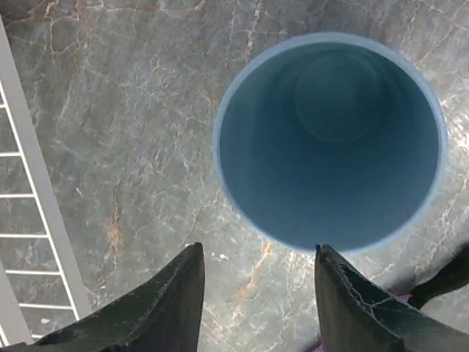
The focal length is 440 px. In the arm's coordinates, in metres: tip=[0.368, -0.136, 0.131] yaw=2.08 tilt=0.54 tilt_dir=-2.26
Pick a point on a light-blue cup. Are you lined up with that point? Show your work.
Light-blue cup: at (332, 136)
Going straight down, the gripper lands at: (267, 239)
Gap right in the picture ≈ 0.016 m
Gap up in the picture ≈ 0.019 m
Picture right, in the arm's axes = (cos(yaw), sin(yaw)) = (cos(2.08), sin(2.08)) = (-0.487, 0.873)
Picture up, in the arm's axes = (-sin(yaw), cos(yaw)) = (-0.873, -0.487)
Move = gap right * picture right + gap up * picture up = 0.016 * (-0.487, 0.873) + 0.019 * (-0.873, -0.487) = (-0.024, 0.005) m
Goal = tip + move = (0.368, -0.136) + (-0.024, 0.005) = (0.344, -0.131) m
Distance to move = sqrt((-0.024)^2 + 0.005^2) = 0.025 m
Lined up (within 0.02 m)? 0.025 >= 0.02, so no
